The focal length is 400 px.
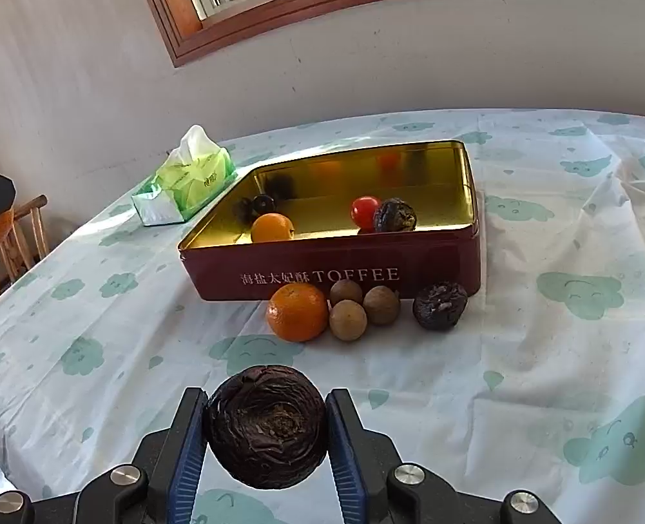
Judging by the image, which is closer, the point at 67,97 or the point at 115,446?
the point at 115,446

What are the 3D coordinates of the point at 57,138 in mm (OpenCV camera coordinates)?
(-1135, -581, 1403)

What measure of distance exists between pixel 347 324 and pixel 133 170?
1323mm

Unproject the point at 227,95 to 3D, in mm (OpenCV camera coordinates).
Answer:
(-234, -439, 947)

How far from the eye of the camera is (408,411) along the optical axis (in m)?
0.193

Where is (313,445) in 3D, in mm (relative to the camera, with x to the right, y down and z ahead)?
(-1, 51, 102)

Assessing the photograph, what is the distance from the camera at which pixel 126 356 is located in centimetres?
28.8

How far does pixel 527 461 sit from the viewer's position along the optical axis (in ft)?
0.494

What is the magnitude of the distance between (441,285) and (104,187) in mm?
1585

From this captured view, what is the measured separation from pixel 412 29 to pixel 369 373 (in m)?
0.702

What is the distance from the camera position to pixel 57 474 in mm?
195

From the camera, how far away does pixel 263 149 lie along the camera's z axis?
27.42 inches

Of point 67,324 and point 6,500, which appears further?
point 67,324

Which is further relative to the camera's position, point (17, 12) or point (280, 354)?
point (17, 12)

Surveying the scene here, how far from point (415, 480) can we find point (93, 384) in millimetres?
286

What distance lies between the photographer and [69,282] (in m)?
0.454

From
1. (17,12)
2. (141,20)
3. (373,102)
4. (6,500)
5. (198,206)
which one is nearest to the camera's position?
(6,500)

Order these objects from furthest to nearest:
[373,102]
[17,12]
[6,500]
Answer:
1. [17,12]
2. [373,102]
3. [6,500]

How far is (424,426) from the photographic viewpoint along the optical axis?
182mm

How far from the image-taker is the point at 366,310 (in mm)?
248

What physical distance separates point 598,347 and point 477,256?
0.098m

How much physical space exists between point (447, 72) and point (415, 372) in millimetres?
674

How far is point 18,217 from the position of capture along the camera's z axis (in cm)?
106.6
